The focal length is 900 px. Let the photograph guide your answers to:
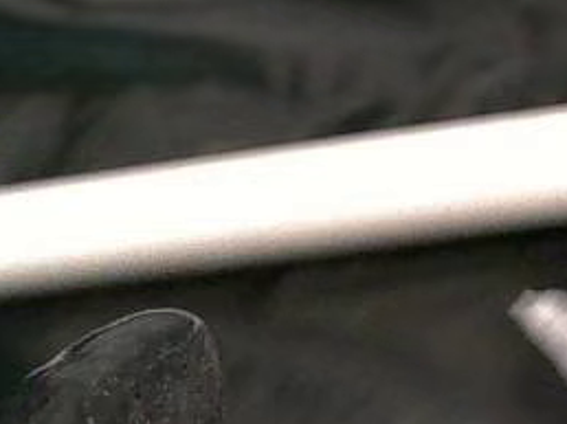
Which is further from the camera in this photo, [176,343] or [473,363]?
[473,363]

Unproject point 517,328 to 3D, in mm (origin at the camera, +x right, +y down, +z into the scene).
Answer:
(62, 31, 229)

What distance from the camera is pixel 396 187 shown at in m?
0.241

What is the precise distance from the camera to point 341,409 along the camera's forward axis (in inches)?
8.27

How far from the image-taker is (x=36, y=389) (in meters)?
0.078

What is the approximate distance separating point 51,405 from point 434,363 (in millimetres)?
157

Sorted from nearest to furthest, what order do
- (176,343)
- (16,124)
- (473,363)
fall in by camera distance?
(176,343) → (473,363) → (16,124)

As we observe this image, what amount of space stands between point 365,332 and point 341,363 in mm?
12

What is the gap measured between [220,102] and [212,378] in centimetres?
22.3

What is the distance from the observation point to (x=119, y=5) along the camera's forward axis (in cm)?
39.2

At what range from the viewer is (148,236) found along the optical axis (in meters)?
0.237

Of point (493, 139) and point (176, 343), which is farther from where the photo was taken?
point (493, 139)

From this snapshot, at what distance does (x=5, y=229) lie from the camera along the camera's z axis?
0.242 meters

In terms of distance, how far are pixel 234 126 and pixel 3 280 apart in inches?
3.89

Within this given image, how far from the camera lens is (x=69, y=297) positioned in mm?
241

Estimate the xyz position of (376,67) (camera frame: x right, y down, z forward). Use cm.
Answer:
(3.6, -5.5, 33.8)

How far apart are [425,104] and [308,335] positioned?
11.7 cm

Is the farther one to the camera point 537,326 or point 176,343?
point 537,326

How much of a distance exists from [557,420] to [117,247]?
118 mm

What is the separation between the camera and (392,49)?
351 millimetres

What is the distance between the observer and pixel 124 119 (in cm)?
31.0

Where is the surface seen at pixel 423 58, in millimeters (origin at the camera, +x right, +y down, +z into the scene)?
(54, -60, 343)

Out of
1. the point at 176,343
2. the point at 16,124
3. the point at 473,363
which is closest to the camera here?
the point at 176,343
